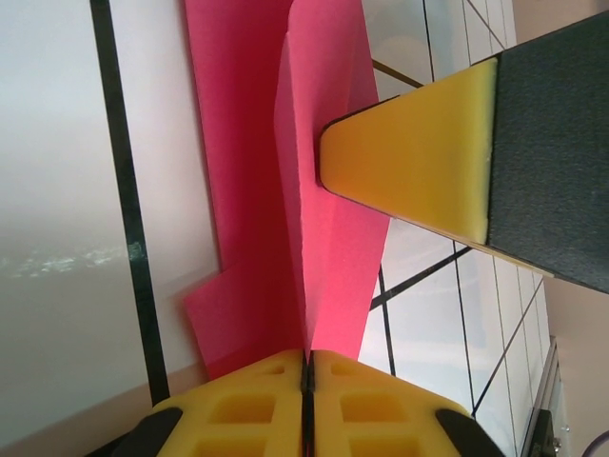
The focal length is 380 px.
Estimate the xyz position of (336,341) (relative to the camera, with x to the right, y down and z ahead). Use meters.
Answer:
(0.011, 0.036, 0.123)

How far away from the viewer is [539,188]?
72mm

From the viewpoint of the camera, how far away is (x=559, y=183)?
72mm

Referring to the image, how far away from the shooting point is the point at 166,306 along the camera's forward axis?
0.262ft

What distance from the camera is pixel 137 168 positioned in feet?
0.253

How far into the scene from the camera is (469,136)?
0.235ft

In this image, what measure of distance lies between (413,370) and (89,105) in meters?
0.162

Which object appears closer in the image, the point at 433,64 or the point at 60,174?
the point at 60,174

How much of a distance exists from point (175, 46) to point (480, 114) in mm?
68

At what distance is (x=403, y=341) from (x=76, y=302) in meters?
0.137

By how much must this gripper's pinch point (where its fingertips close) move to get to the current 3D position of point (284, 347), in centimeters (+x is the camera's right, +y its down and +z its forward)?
(-0.6, -0.3, 0.6)

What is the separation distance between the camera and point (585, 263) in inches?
2.94

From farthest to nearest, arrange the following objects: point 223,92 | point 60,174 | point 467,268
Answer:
point 467,268 > point 223,92 > point 60,174

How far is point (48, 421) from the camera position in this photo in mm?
61

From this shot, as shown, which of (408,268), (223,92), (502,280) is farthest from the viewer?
(502,280)

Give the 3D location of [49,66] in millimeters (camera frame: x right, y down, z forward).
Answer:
(-45, -29, 66)

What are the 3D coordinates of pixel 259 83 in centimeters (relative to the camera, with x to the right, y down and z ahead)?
(-1.2, -4.1, 10.4)

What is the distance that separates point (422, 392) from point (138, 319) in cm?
5.7

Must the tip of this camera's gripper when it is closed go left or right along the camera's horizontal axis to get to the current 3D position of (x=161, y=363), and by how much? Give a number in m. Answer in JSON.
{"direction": "left", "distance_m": 0.031}

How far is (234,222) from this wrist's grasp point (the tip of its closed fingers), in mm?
41

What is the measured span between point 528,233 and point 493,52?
393mm

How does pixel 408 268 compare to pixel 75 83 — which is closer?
pixel 75 83

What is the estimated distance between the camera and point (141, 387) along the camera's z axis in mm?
74

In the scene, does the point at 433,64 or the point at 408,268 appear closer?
the point at 408,268

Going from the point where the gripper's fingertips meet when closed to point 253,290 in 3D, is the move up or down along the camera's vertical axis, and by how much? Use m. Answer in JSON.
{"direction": "up", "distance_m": 0.019}

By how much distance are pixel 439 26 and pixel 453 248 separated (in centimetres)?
14.6

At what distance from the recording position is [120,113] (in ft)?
0.247
